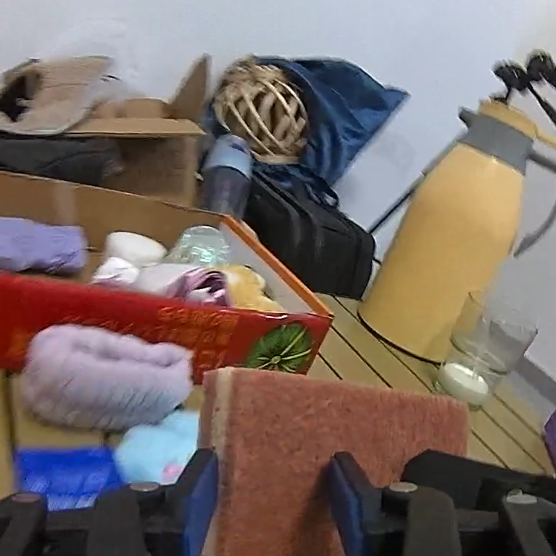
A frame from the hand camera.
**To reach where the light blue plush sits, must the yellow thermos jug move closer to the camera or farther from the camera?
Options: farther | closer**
closer

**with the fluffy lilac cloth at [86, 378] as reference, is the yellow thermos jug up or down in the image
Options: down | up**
up

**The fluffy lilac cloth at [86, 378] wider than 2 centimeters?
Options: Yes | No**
Yes

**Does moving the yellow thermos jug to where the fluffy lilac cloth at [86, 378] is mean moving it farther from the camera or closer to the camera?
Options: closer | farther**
closer

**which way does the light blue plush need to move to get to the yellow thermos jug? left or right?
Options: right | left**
right

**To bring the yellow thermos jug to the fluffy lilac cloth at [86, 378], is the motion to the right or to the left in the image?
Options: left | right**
left

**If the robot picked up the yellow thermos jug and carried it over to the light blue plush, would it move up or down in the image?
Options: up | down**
down

